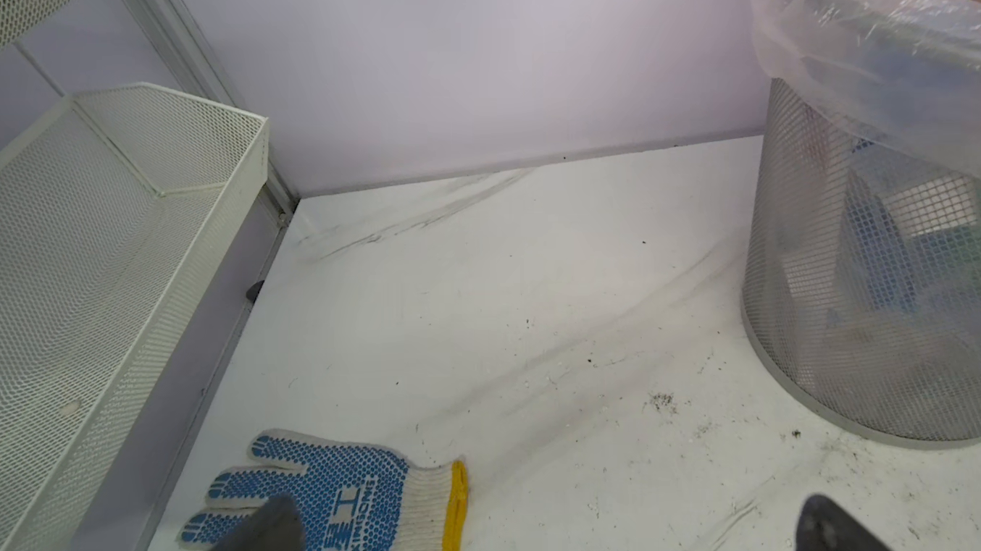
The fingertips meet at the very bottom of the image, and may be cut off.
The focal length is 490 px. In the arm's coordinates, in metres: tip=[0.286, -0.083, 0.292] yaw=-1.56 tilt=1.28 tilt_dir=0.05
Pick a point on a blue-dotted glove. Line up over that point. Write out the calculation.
Blue-dotted glove: at (353, 512)
Spot straight below the gripper: below the image
Offset right in the image ≈ -0.185 m
Offset up in the image ≈ 0.106 m
Image right, in the arm's axes = (cos(yaw), sin(yaw)) = (cos(-1.56), sin(-1.56)) = (0.011, -1.000)
Image up, in the arm's axes = (-sin(yaw), cos(yaw)) = (1.000, 0.011)
Move = offset right * image right + offset up * image up = -0.185 * (0.011, -1.000) + 0.106 * (1.000, 0.011) = (0.104, 0.186) m
New position = tip + move = (0.286, -0.083) + (0.104, 0.186) = (0.390, 0.103) m
Distance to move = sqrt(0.104^2 + 0.186^2) = 0.213 m
Lined up before the move (within 0.02 m)? 0.213 >= 0.02, so no
